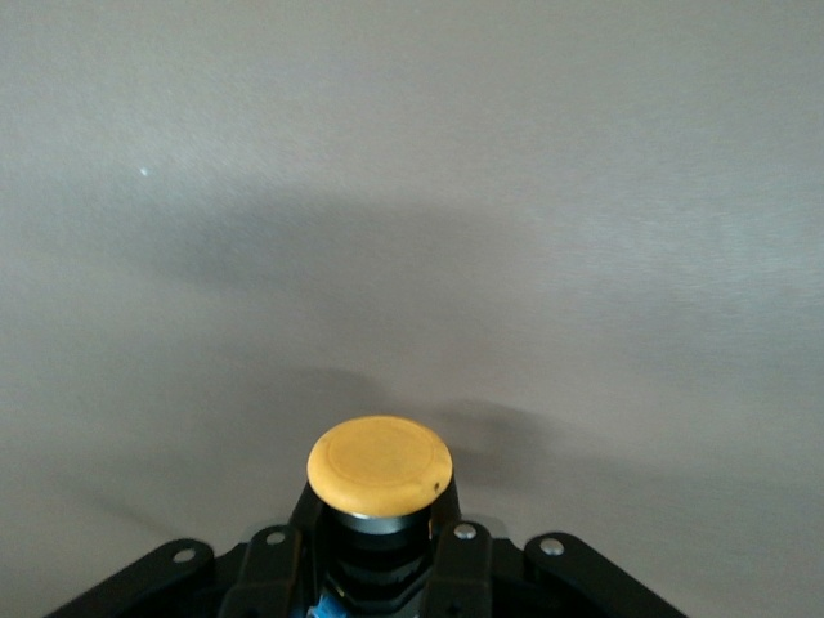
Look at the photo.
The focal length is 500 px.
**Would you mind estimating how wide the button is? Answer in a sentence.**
The estimated width of the button is 0.040 m.

